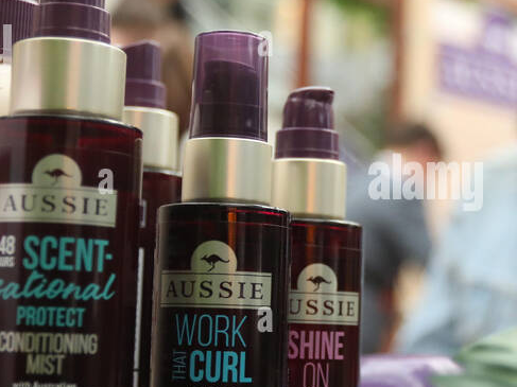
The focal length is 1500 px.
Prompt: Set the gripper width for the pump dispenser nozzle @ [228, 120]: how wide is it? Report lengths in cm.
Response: 2.0 centimeters.

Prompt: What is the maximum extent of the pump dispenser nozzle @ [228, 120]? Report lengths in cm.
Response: 4.6 centimeters.

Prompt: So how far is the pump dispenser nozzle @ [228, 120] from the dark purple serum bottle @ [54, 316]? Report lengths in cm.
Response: 7.6 centimeters.

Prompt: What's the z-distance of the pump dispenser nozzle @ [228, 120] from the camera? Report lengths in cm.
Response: 40.9 centimeters.

